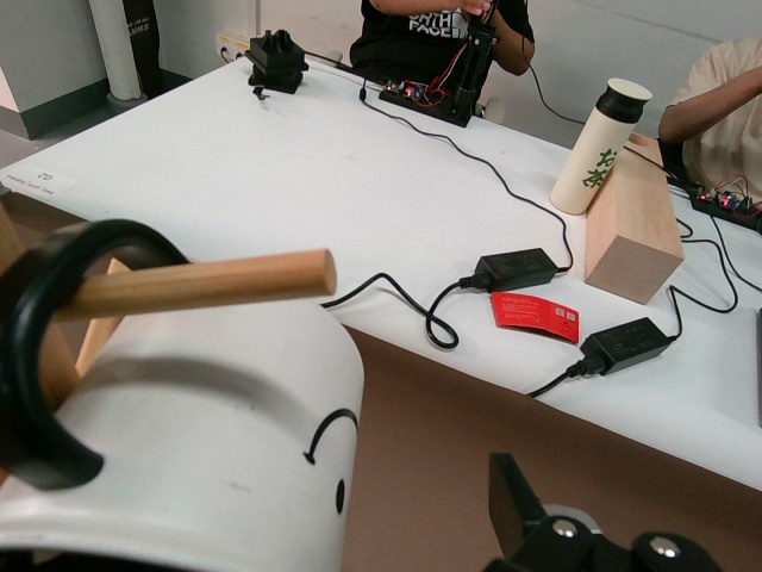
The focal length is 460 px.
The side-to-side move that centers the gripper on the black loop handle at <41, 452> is 5.6 cm to the left.
